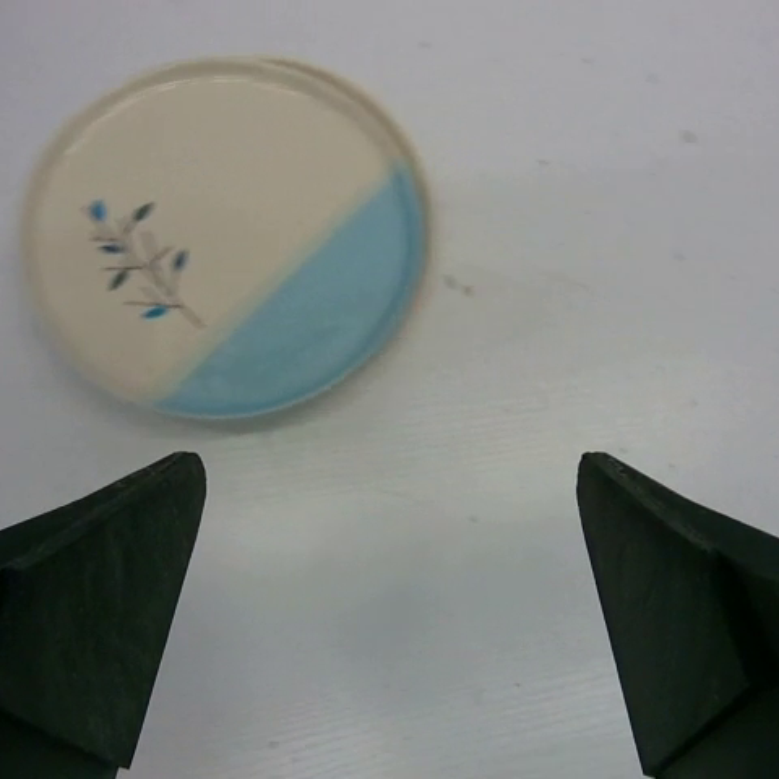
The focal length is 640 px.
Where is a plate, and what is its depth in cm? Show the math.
Pixel: (226, 242)
Endpoints: (23, 238), (427, 238)
Size in pixels = 427 - 23 = 404 px
Physical size: about 23.2 cm
Distance = focal length * physical size / size in pixels = 640 * 23.2 / 404 = 36.8 cm
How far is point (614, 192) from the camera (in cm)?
39.0
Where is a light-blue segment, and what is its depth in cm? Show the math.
Pixel: (341, 304)
Endpoints: (225, 416), (424, 223)
Size in pixels = sqrt((424 - 225)^2 + (416 - 223)^2) = 277 px
Physical size: about 15.9 cm
Distance = focal length * physical size / size in pixels = 640 * 15.9 / 277 = 36.7 cm
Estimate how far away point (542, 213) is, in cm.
38.5
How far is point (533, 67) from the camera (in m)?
0.404
